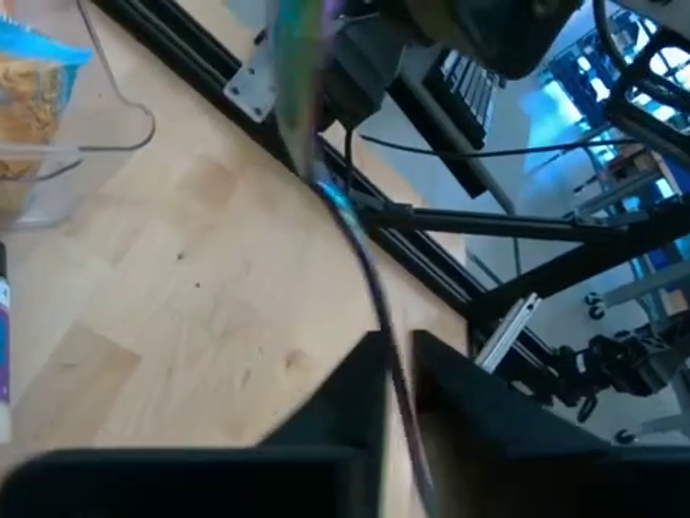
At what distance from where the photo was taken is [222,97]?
19.32 inches

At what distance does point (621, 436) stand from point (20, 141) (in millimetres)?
3446

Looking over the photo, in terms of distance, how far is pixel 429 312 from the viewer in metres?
0.606

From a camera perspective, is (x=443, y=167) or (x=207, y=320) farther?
(x=443, y=167)

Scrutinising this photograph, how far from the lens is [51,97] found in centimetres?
23.2

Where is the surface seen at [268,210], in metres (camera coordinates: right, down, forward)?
(-0.079, -0.049, 0.480)

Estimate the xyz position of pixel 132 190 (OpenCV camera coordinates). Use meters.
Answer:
(-0.172, -0.055, 0.380)

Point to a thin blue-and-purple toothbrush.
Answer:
(350, 229)

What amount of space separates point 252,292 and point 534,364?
49.7 cm

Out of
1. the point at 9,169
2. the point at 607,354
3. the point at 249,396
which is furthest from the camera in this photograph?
the point at 607,354

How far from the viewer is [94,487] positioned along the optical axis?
0.036 m

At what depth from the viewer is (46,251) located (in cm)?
31.0

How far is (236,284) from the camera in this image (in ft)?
1.344

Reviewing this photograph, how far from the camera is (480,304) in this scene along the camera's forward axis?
25.63 inches

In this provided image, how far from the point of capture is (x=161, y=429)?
1.011 feet

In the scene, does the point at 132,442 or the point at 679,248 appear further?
the point at 679,248

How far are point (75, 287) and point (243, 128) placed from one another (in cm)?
26.3

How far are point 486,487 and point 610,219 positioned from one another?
0.549 meters
